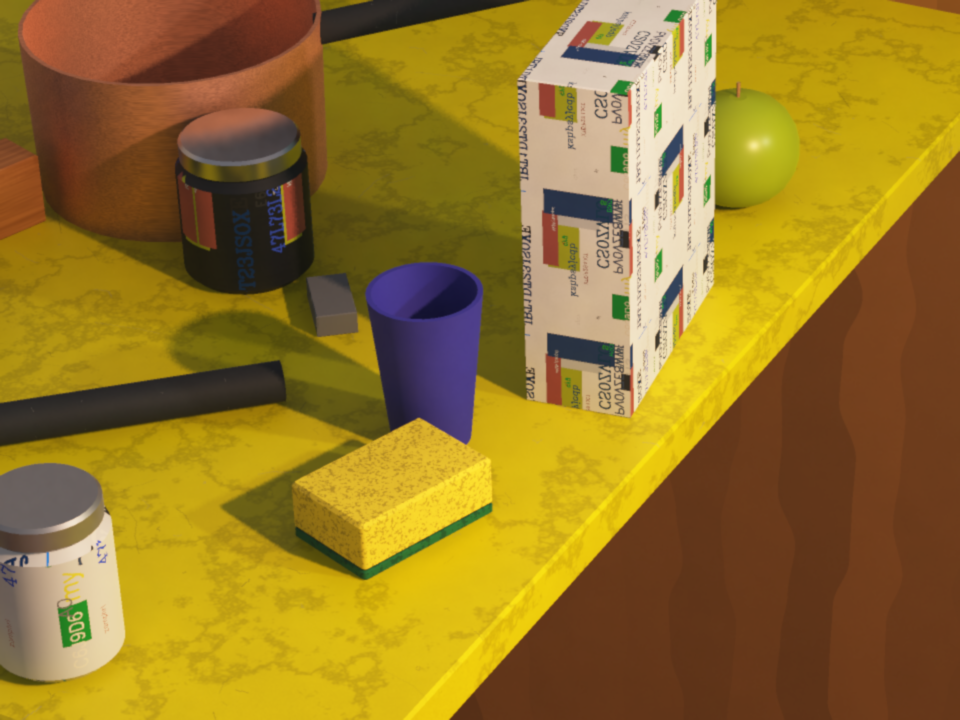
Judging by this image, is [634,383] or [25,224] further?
[25,224]

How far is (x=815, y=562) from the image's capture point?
97.80 inches

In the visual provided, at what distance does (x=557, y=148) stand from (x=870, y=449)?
2.737 ft

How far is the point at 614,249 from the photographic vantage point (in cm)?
165.4

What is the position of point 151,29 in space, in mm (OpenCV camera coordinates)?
(-229, -230, 2035)

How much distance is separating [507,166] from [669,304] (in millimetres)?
270

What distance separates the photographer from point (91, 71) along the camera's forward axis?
202.5 cm

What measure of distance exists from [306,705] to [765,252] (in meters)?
0.526

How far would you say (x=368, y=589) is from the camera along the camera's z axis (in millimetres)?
1575

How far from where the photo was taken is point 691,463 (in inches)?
98.46

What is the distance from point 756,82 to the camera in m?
2.077

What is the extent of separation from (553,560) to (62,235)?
19.36 inches

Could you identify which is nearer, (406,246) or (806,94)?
(406,246)

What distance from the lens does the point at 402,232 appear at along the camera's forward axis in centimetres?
190.9

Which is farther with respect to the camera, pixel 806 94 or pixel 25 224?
pixel 806 94

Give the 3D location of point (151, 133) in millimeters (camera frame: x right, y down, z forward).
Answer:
(-209, -144, 1864)

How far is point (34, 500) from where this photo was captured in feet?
4.870
